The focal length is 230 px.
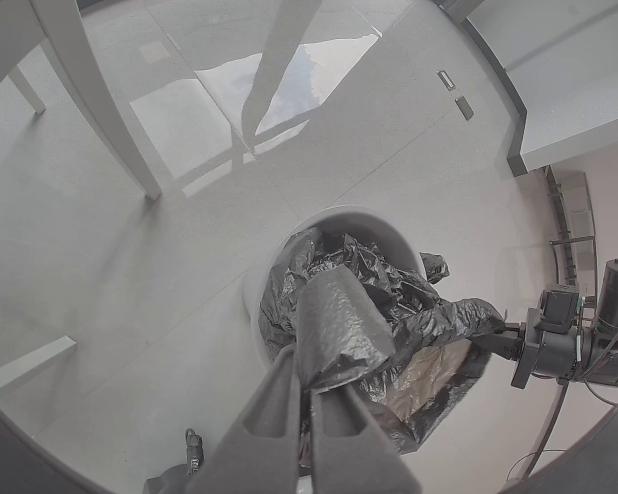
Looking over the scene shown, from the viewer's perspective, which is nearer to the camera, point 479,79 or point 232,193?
point 232,193

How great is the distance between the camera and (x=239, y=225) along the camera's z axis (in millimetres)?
433

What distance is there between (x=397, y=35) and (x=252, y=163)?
1002 mm

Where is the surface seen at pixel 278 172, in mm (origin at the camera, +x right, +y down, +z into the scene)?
(-65, -160, 475)

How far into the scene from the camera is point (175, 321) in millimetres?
369

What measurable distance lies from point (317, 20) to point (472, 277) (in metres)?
1.081

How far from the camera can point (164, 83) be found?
0.374 meters

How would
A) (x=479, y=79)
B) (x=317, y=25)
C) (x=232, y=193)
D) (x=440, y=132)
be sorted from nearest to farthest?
(x=232, y=193)
(x=317, y=25)
(x=440, y=132)
(x=479, y=79)

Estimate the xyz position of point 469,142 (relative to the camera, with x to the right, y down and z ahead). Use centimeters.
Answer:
(74.5, -46.5, 86.5)

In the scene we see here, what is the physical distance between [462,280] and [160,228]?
904 mm

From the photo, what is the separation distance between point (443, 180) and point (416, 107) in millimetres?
291

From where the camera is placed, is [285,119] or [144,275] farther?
[285,119]

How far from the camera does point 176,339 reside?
1.200 ft

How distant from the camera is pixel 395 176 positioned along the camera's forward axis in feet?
2.032

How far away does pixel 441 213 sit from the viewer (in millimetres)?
697

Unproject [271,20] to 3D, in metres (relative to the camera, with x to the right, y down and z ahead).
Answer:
(-0.108, -0.686, 0.495)

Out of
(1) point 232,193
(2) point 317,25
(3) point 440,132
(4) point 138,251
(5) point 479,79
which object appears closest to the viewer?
(4) point 138,251

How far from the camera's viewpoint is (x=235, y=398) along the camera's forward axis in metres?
0.399

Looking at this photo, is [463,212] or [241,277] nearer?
[241,277]

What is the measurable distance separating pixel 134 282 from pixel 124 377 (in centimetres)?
18.5

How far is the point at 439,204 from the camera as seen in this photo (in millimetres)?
700

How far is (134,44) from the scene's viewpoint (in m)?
0.333

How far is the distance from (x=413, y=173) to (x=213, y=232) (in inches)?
23.52
